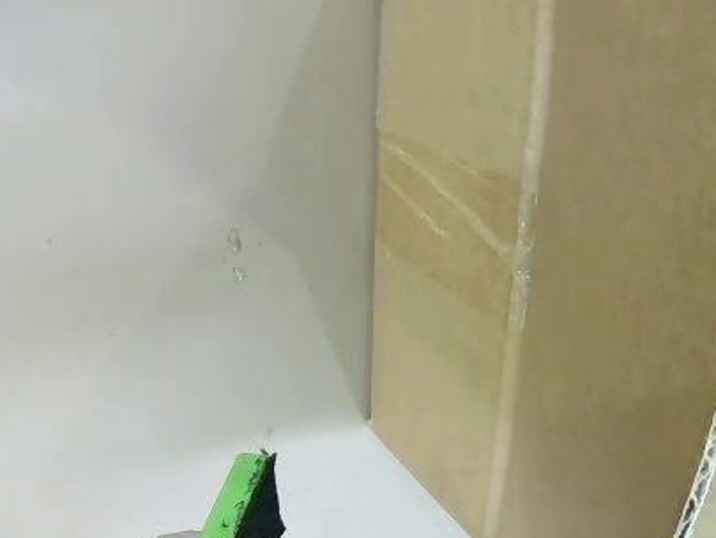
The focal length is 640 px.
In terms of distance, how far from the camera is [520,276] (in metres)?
0.163

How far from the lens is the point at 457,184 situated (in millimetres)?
195

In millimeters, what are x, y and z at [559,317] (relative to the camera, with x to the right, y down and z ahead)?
(46, 11, 141)

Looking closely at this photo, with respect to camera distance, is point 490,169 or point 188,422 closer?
point 490,169

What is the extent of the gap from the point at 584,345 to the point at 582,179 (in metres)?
0.035

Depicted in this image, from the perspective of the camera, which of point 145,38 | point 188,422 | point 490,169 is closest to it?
point 490,169

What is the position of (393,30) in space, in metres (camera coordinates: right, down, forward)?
(0.013, -0.092, 0.237)

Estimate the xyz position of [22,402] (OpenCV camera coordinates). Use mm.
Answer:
(-136, 51, 230)

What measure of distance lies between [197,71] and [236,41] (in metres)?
0.019

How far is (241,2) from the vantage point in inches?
8.94

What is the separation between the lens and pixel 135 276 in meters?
0.240

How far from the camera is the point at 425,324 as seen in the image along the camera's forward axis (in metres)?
0.232

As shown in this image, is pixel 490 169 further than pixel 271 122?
No

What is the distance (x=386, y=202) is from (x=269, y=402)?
102 mm

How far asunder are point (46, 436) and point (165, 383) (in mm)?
56

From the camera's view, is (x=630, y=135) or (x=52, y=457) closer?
(x=630, y=135)

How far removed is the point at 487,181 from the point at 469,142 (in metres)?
0.015

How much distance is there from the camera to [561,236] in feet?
0.455

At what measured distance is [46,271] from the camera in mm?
223

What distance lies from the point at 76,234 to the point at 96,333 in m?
0.040

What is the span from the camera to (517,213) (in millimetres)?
162

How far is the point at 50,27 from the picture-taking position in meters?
0.200

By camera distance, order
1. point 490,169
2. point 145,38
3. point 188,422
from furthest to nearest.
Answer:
point 188,422
point 145,38
point 490,169
